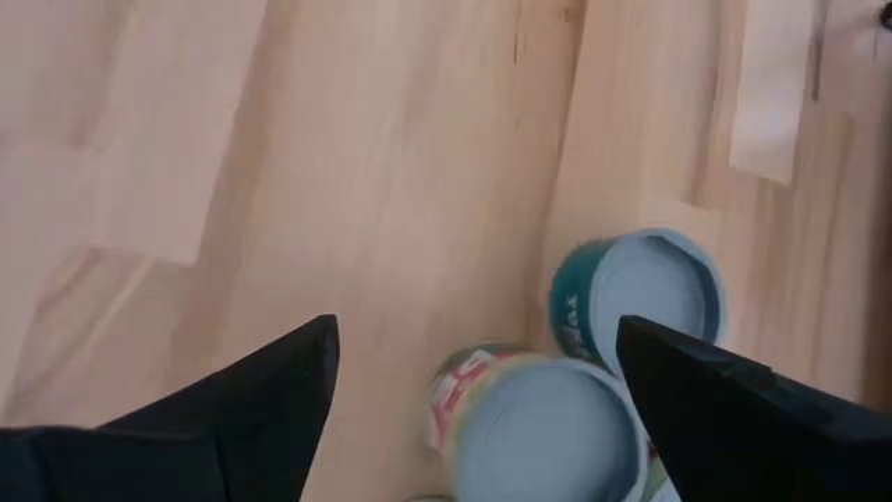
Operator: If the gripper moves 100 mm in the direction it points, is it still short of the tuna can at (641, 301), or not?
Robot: No
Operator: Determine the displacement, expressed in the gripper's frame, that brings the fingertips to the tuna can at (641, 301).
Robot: Right 71 mm, down 27 mm and forward 70 mm
